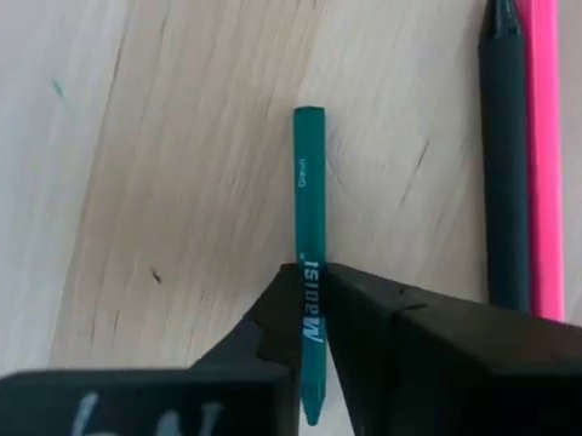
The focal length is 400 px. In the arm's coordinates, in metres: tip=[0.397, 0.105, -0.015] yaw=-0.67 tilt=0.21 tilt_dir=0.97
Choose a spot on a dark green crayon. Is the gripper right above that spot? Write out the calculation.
Dark green crayon: at (306, 182)
Where the gripper would land: (318, 283)
Gap right in the picture ≈ -0.004 m
Gap up in the picture ≈ 0.029 m
Picture right, in the arm's axes = (cos(yaw), sin(yaw)) = (cos(-0.67), sin(-0.67)) = (0.784, -0.621)
Picture up, in the arm's axes = (-sin(yaw), cos(yaw)) = (0.621, 0.784)
Move = gap right × picture right + gap up × picture up = -0.004 × (0.784, -0.621) + 0.029 × (0.621, 0.784) = (0.015, 0.025) m
New position = tip + move = (0.397, 0.105) + (0.015, 0.025) = (0.412, 0.130) m
Length of the move = √(0.015² + 0.025²) = 0.029 m
Lined up (within 0.02 m)? 0.029 ≥ 0.02, so no
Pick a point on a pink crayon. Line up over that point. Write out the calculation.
Pink crayon: at (546, 145)
Where the gripper would land: (318, 283)
Gap right in the picture ≈ 0.054 m
Gap up in the picture ≈ 0.038 m
Picture right, in the arm's axes = (cos(yaw), sin(yaw)) = (cos(-0.67), sin(-0.67)) = (0.784, -0.621)
Picture up, in the arm's axes = (-sin(yaw), cos(yaw)) = (0.621, 0.784)
Move = gap right × picture right + gap up × picture up = 0.054 × (0.784, -0.621) + 0.038 × (0.621, 0.784) = (0.066, -0.004) m
New position = tip + move = (0.397, 0.105) + (0.066, -0.004) = (0.463, 0.101) m
Length of the move = √(0.066² + (-0.004)²) = 0.066 m
Lined up before the move (within 0.02 m)? 0.066 ≥ 0.02, so no
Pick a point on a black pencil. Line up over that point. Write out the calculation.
Black pencil: at (506, 145)
Where the gripper would land: (318, 283)
Gap right in the picture ≈ 0.044 m
Gap up in the picture ≈ 0.038 m
Picture right, in the arm's axes = (cos(yaw), sin(yaw)) = (cos(-0.67), sin(-0.67)) = (0.784, -0.621)
Picture up, in the arm's axes = (-sin(yaw), cos(yaw)) = (0.621, 0.784)
Move = gap right × picture right + gap up × picture up = 0.044 × (0.784, -0.621) + 0.038 × (0.621, 0.784) = (0.058, 0.002) m
New position = tip + move = (0.397, 0.105) + (0.058, 0.002) = (0.455, 0.107) m
Length of the move = √(0.058² + 0.002²) = 0.058 m
Lined up before the move (within 0.02 m)? 0.058 ≥ 0.02, so no
